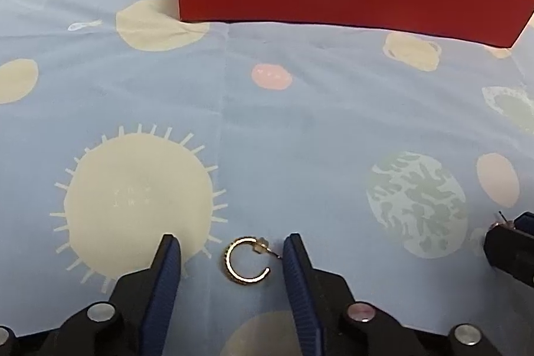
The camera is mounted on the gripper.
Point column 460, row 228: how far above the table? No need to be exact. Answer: 0.00 m
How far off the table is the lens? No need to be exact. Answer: 0.13 m
